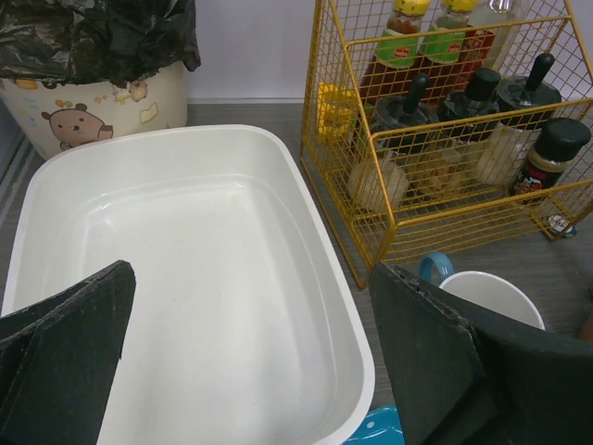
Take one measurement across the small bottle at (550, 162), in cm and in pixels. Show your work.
True size: about 3.8 cm
Edges: (532, 147), (562, 172)
Size in the image = sqrt((562 - 532)^2 + (172 - 147)^2) = 39 px
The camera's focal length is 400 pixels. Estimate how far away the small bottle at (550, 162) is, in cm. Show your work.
Depth = focal length * true size / size in the image = 400 * 3.8 / 39 = 39.0 cm
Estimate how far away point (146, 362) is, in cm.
37.0
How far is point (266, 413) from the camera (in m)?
0.345
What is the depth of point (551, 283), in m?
0.438
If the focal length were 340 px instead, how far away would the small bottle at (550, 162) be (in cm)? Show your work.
Depth = focal length * true size / size in the image = 340 * 3.8 / 39 = 33.1 cm
